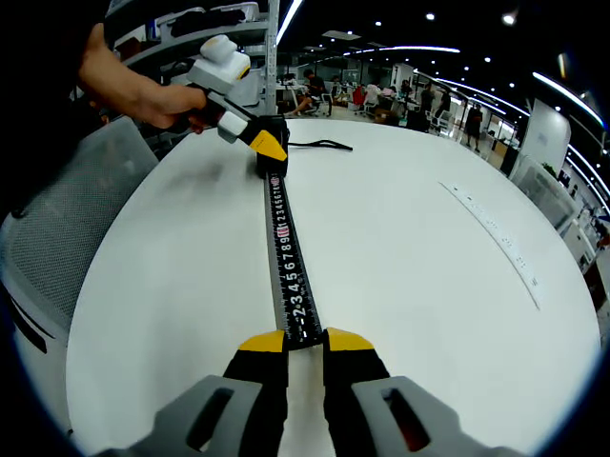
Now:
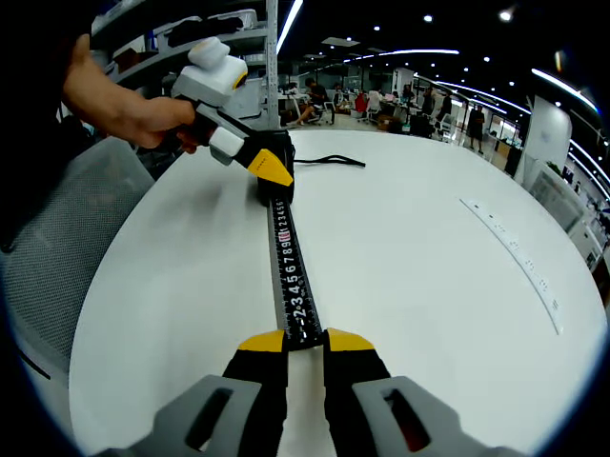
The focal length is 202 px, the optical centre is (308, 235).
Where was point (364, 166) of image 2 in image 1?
[354, 151]
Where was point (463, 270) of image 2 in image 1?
[436, 237]
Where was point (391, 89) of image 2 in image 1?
[389, 83]
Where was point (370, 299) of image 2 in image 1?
[348, 249]
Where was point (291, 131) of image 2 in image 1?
[287, 119]
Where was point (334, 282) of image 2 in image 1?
[317, 235]
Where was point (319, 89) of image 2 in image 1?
[318, 80]
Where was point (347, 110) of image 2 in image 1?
[344, 103]
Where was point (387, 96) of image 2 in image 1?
[385, 90]
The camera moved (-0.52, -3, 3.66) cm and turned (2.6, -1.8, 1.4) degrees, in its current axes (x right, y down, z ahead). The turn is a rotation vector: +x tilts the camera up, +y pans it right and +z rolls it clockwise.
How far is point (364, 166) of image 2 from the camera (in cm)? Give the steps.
Same point in image 1: (354, 151)
Lens distortion: too large to triangulate
Depth by eye: about 33.8 cm
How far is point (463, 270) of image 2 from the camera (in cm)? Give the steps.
Same point in image 1: (436, 237)
Lens distortion: too large to triangulate
Depth by eye: about 16.6 cm
